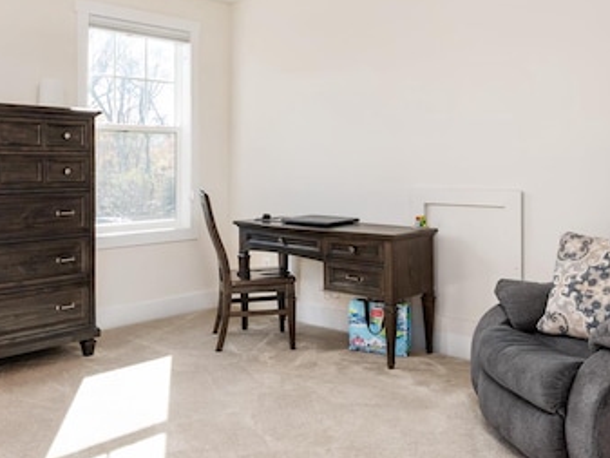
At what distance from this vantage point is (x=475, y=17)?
4.06 m

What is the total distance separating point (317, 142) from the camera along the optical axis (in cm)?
487

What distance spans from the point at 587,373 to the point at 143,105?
3.53 meters

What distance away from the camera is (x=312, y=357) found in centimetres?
409

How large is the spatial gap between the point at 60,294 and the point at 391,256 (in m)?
1.93

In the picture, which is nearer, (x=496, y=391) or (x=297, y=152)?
(x=496, y=391)

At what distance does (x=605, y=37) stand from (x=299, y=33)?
209 centimetres

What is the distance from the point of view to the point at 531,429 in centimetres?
261

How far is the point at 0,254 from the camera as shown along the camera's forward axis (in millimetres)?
3504

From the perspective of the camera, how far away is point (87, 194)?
392 cm

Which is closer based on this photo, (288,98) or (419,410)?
(419,410)

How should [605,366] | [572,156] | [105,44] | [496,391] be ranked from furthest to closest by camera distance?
[105,44], [572,156], [496,391], [605,366]

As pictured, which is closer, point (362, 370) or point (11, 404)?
point (11, 404)

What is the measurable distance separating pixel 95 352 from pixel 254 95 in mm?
2349

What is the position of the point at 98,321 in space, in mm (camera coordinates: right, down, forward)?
(-1429, 636, 4526)

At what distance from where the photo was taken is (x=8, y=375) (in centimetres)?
357

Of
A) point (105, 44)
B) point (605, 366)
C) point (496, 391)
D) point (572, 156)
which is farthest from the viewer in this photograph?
point (105, 44)

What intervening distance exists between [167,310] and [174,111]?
1537mm

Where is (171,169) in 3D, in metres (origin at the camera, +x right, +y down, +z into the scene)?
(-1.05, -0.47, 5.10)

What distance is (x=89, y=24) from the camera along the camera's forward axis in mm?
4382

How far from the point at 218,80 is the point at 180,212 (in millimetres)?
1112

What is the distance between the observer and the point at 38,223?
12.0 ft

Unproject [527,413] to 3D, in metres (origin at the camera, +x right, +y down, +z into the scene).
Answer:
(0.81, 0.67, 2.64)
